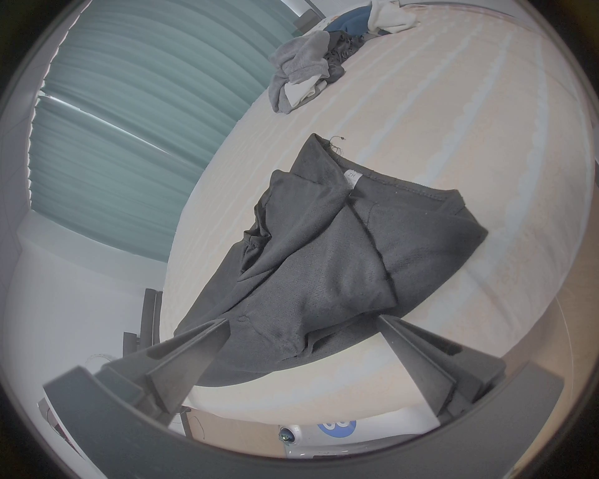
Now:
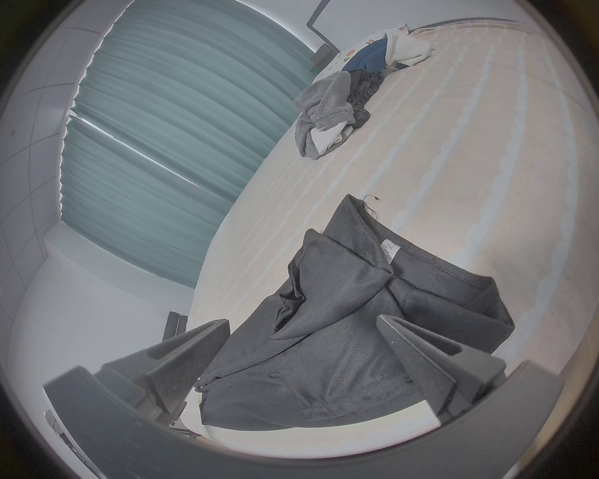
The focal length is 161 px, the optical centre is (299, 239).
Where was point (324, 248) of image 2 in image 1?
[289, 184]
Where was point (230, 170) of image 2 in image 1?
[201, 134]
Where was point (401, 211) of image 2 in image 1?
[365, 147]
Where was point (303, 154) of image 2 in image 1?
[276, 110]
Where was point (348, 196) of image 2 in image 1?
[313, 135]
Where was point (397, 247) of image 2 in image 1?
[359, 174]
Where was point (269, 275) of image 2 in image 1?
[238, 225]
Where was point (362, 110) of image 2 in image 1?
[338, 67]
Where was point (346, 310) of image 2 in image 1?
[308, 233]
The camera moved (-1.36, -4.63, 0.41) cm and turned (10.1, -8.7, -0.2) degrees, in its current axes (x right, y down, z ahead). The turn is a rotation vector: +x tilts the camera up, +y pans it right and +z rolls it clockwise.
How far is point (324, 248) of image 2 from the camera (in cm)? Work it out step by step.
In image 1: (289, 184)
Lens distortion: small
Without the rotation = (289, 184) rotated by (-10.1, 8.7, 0.2) degrees = (314, 214)
Shift in y = 214 - 248 = -34 px
Pixels from centre = 214 - 239 = -25 px
Depth = (focal length * move down - pixels from centre * move ahead) / shift = (161 * (-4.63) - (-25) * 0.41) / (-34) = (-745.43 - (-10.25)) / (-34) = -735.18 / (-34) = 21.6 cm
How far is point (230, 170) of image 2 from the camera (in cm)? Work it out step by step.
In image 1: (201, 134)
Lens distortion: too large to triangulate
Estimated depth: about 142.7 cm
